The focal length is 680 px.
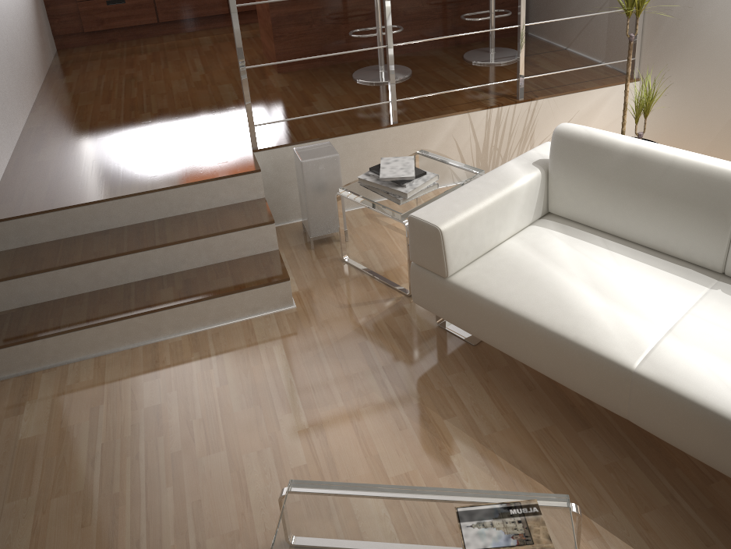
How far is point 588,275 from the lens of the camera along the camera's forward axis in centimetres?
236

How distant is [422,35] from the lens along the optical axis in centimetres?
466

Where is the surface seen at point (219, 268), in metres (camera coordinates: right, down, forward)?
(-0.64, -0.03, 3.05)

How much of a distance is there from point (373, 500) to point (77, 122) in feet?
10.0

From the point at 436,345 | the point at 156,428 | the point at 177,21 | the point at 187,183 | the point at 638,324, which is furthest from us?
the point at 177,21

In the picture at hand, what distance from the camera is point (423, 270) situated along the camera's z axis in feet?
8.31

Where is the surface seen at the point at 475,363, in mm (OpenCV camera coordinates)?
(414, 328, 2645)

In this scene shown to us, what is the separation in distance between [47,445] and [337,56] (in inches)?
121

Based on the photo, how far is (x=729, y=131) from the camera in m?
3.35

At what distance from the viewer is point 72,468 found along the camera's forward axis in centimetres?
238

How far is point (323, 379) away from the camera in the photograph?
264 cm

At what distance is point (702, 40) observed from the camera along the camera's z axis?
10.9 ft

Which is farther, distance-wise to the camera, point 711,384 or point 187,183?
point 187,183

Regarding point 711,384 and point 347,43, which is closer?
point 711,384

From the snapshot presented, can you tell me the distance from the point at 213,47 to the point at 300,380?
11.6 feet

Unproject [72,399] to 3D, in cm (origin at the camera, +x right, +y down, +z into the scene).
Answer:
(-109, 46, 266)

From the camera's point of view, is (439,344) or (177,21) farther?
(177,21)

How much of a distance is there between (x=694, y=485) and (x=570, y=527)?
604mm

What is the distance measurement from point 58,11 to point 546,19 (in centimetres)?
393

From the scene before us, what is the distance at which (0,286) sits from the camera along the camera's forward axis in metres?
2.85

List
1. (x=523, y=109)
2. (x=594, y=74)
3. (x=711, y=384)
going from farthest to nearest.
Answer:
(x=594, y=74) > (x=523, y=109) > (x=711, y=384)

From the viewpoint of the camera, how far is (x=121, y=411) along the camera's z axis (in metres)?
2.58

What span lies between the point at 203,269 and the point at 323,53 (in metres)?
2.12
